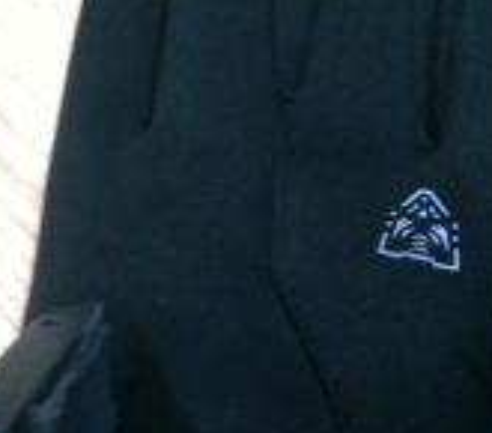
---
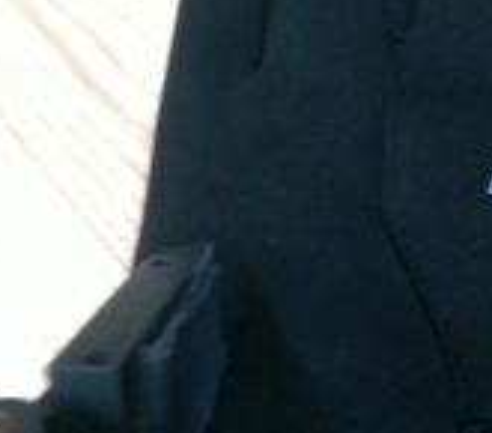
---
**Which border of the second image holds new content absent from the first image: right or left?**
left

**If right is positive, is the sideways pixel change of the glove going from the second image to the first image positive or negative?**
negative

